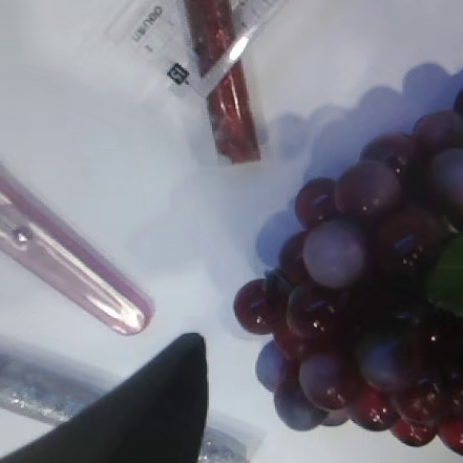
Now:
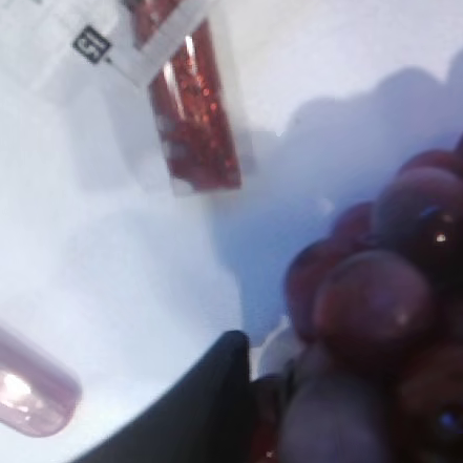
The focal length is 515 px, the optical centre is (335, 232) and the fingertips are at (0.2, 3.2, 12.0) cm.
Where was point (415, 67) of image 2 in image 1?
[380, 84]
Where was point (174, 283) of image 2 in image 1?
[218, 226]
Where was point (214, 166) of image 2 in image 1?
[244, 146]
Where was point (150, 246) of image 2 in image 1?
[203, 200]
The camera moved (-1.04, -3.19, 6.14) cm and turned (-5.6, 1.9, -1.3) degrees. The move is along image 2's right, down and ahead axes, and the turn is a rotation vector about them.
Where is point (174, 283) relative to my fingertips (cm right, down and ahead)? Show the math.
In image 1: (218, 226)
Lens distortion: small
Corrected for the turn = (218, 226) rotated by (5.6, -1.9, 1.3) degrees = (200, 172)
Parallax in y = 172 − 283 = -111 px
Pixels from centre = 172 − 232 = -60 px
Depth = (focal length × move down − pixels from centre × move ahead) / parallax = (515 × (-3.19) − (-60) × 6.14) / (-111) = (-1642.85 − (-368.4)) / (-111) = -1274.45 / (-111) = 11.5 cm
Right of the camera = (x − centre x) × depth / focal length = (174 − 335) × 11.5 / 515 = -3.6 cm
Down from the camera = (y − centre y) × depth / focal length = (283 − 232) × 11.5 / 515 = 1.1 cm
From the fingertips = (right, down, depth) − fingertips = (-3.6, 1.1, 11.5) − (0.2, 3.2, 12.0) = (-3.8, -2.1, -0.5) cm
Would closing now pinch that exact spot? no
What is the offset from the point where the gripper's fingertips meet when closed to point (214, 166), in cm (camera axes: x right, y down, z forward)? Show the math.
In image 1: (244, 146)
Lens distortion: small
Corrected for the turn = (244, 146) rotated by (5.6, -1.9, 1.3) degrees = (227, 90)
Parallax in y = 90 − 166 = -76 px
Pixels from centre = 90 − 232 = -142 px
Depth = (focal length × move down − pixels from centre × move ahead) / parallax = (515 × (-3.19) − (-142) × 6.14) / (-76) = (-1642.85 − (-871.88)) / (-76) = -770.97 / (-76) = 10.1 cm
Right of the camera = (x − centre x) × depth / focal length = (214 − 335) × 10.1 / 515 = -2.4 cm
Down from the camera = (y − centre y) × depth / focal length = (166 − 232) × 10.1 / 515 = -1.3 cm
From the fingertips = (right, down, depth) − fingertips = (-2.4, -1.3, 10.1) − (0.2, 3.2, 12.0) = (-2.6, -4.5, -1.9) cm
Would closing now pinch that exact spot? no
